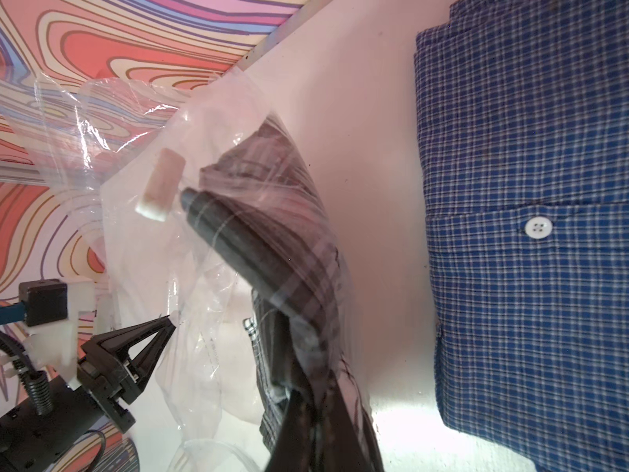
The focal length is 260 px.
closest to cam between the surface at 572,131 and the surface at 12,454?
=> The surface at 572,131
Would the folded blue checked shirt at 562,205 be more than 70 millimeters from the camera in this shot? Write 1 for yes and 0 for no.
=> 1
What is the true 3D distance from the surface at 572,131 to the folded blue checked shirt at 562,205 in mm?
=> 39 millimeters
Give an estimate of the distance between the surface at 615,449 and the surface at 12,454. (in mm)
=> 427 millimeters
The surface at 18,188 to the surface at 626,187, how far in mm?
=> 963 millimeters
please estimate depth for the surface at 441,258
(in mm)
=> 192 millimeters
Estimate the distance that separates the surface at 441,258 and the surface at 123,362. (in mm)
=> 343 millimeters
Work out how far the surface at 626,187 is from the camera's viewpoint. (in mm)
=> 136 millimeters
